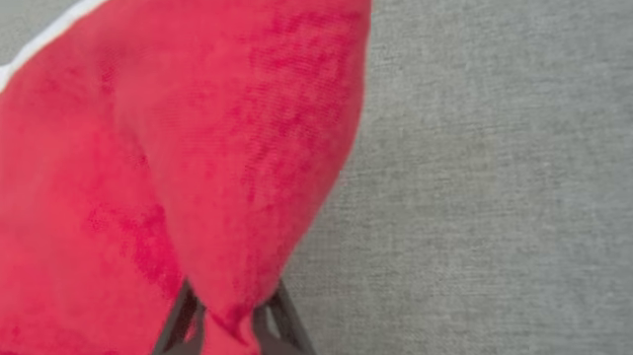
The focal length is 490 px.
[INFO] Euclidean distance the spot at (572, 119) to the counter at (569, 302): 6 centimetres.
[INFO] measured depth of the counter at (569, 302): 14 centimetres.
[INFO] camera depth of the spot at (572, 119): 17 centimetres.
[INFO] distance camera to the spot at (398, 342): 15 centimetres.
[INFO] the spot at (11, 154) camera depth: 13 centimetres.
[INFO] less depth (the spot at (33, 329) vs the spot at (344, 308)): The spot at (33, 329).
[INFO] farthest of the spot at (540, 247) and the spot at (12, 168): The spot at (540, 247).
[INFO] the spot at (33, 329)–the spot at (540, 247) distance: 14 centimetres.
